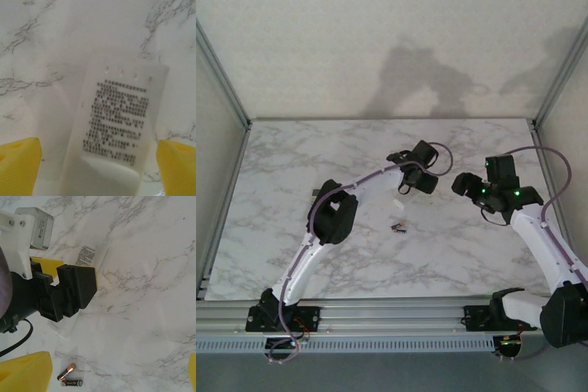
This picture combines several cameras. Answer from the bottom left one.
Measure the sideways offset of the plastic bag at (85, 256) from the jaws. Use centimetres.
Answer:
Probably 5.9 cm left.
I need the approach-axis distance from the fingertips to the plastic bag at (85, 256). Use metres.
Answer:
I'd say 0.217 m.
